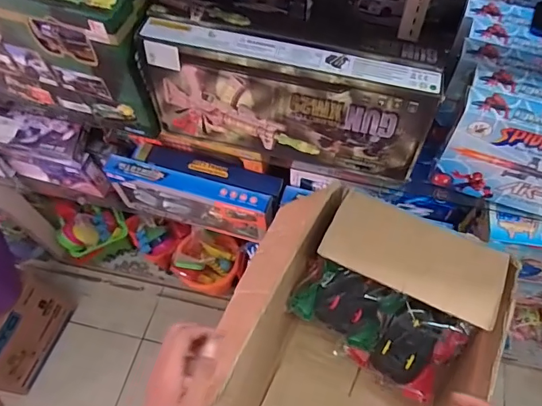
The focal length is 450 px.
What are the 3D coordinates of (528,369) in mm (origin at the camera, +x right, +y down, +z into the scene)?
(800, 517, 1325)

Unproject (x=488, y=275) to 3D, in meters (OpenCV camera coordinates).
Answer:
(0.314, 0.104, 0.622)

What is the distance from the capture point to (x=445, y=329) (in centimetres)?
71.8

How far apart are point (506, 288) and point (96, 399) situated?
1.284 metres

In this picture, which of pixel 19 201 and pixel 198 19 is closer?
pixel 198 19

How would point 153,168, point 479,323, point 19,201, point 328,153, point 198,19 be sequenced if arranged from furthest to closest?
point 19,201 > point 153,168 > point 328,153 > point 198,19 > point 479,323

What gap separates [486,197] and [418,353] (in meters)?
0.287

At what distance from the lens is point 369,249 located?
67.3 cm

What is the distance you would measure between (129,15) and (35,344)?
109.7cm

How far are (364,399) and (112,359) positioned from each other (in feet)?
3.154

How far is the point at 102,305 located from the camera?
4.930ft

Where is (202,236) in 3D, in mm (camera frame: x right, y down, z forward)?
(-187, 96, 1287)

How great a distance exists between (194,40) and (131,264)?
1.067 m

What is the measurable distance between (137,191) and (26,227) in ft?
2.039

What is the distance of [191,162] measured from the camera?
961 mm

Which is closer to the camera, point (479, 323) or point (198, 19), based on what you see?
point (479, 323)

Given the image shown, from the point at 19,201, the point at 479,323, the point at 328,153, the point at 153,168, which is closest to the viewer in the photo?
the point at 479,323

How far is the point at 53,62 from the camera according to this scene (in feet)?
2.375

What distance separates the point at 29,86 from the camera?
79.7cm

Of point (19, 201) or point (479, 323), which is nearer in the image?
point (479, 323)

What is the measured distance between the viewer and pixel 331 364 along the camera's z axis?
81.8cm

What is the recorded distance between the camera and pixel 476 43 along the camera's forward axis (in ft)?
2.175

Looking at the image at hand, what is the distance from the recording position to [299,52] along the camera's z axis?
64.8 cm
